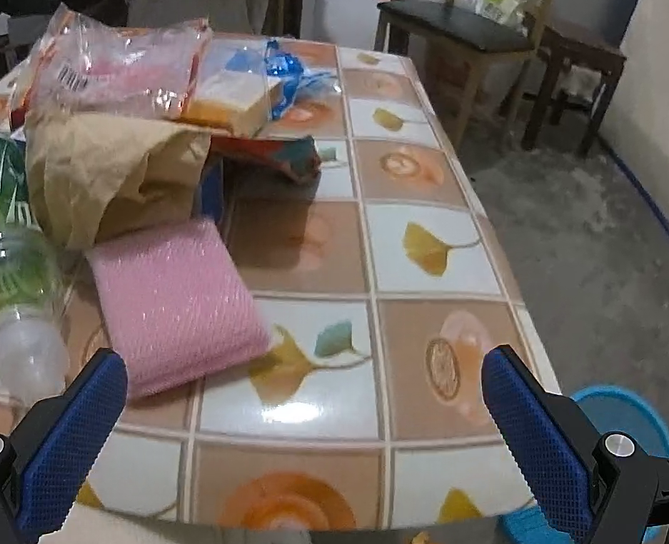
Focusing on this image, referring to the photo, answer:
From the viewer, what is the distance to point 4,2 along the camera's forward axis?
911 millimetres

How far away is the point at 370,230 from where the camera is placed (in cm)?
32.2

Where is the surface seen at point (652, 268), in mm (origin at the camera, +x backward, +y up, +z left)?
(-1069, -11, -953)

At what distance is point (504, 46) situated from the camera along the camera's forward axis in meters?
1.00

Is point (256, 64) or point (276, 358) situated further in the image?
point (256, 64)

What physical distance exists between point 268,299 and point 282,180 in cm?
12.2

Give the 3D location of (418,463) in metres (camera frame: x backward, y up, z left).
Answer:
(-0.213, -0.100, -0.044)

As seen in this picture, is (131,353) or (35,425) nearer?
(35,425)

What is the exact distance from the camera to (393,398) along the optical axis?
0.763 feet

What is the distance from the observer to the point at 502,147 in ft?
4.56

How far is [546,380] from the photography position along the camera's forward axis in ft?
0.81

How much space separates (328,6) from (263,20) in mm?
341

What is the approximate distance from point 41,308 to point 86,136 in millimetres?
99

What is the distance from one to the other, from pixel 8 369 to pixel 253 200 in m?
0.22

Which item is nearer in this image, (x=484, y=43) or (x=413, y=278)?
(x=413, y=278)

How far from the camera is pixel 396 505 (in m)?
0.20

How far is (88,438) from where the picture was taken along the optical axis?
0.09m
